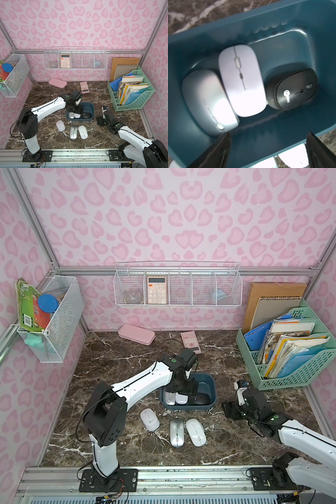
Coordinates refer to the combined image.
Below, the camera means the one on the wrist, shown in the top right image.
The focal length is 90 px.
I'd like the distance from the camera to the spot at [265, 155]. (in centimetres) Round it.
Somewhere near 14 centimetres.
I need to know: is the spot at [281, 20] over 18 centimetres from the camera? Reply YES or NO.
NO
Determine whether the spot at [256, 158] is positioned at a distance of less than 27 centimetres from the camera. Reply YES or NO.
YES
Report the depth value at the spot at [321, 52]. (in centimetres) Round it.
Estimated at 14 centimetres.
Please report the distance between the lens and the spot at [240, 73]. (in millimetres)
Estimated at 141 millimetres.
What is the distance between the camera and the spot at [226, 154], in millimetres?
90 millimetres or so.
